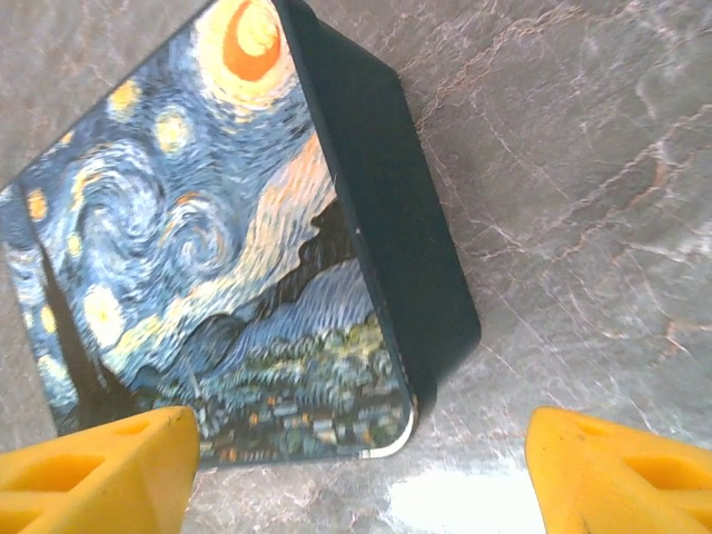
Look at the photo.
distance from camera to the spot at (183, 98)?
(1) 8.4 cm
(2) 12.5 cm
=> 2
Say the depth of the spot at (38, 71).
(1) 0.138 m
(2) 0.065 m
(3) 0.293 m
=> 3
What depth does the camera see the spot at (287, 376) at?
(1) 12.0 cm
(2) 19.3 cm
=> 1
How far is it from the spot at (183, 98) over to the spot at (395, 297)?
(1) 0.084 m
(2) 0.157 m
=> 1
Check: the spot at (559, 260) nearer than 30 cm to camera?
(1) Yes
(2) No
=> 1
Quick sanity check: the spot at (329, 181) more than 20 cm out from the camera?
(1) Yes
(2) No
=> 2
